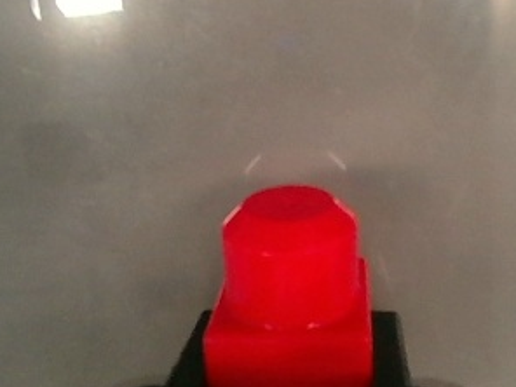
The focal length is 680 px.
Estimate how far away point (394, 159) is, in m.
0.159
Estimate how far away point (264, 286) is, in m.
0.126
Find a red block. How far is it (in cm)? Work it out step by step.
Position in the image: (286, 307)
Edges: (203, 341), (370, 341)
Apparent size = 370 - 203 = 167 px
Actual size ≈ 3.1 cm
Depth = focal length × actual size / apparent size = 680 × 3.1 / 167 = 12.6 cm
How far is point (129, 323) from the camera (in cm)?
16.4
